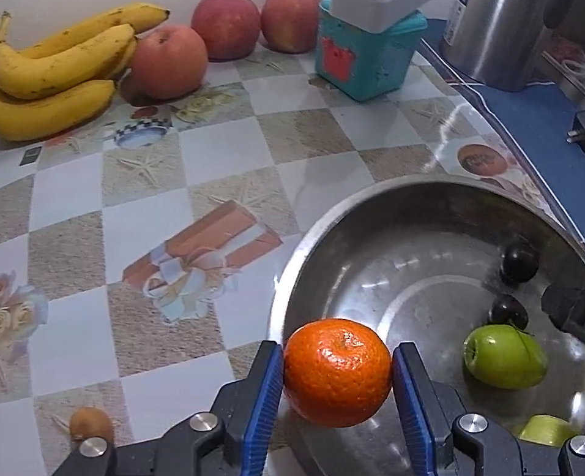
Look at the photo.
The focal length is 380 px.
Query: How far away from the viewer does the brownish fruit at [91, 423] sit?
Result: 6.2 in.
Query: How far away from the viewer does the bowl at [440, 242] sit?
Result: 9.7 in.
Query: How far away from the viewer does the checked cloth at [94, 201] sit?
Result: 10.0 in.
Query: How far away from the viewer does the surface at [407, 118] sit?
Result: 12.7 in.
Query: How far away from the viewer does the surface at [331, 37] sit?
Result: 11.8 in.
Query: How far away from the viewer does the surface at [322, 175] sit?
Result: 10.8 in.
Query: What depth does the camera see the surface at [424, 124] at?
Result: 12.6 in.
